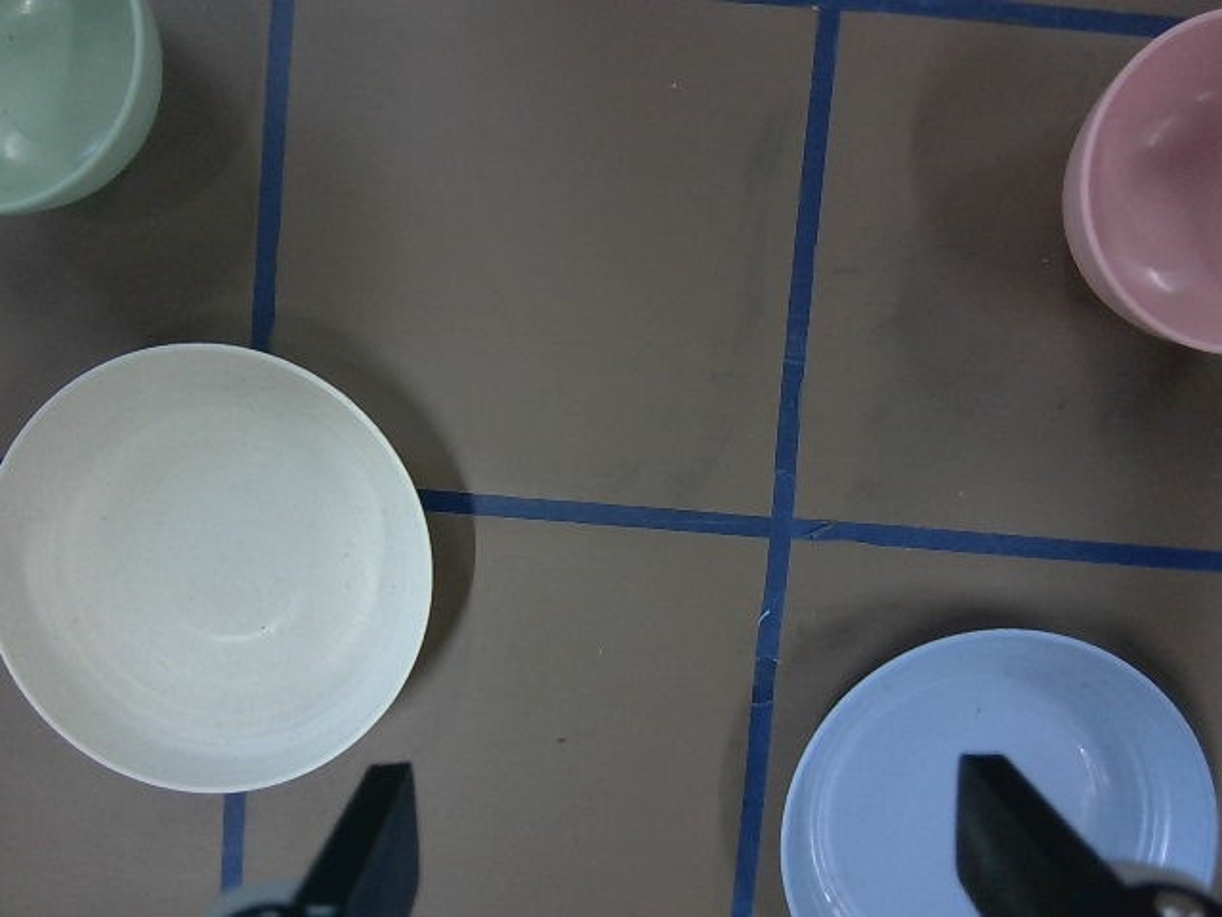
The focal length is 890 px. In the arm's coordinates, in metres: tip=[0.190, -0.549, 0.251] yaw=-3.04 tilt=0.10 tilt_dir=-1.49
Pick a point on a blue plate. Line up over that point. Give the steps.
Blue plate: at (1089, 726)
Going straight down, the gripper lands at: (642, 574)
Offset right in the picture ~ 0.211 m
Offset up in the picture ~ -0.078 m
Picture right, in the arm's axes = (cos(yaw), sin(yaw)) = (cos(-3.04), sin(-3.04)) = (-0.995, -0.101)
Picture up, in the arm's axes = (-sin(yaw), cos(yaw)) = (0.101, -0.995)
Move = offset right * picture right + offset up * picture up = 0.211 * (-0.995, -0.101) + (-0.078) * (0.101, -0.995) = (-0.218, 0.056) m
New position = tip + move = (0.190, -0.549) + (-0.218, 0.056) = (-0.028, -0.493) m
Length of the move = sqrt((-0.218)**2 + 0.056**2) = 0.225 m
Lined up to begin with (within 0.02 m)? 0.225 >= 0.02, so no
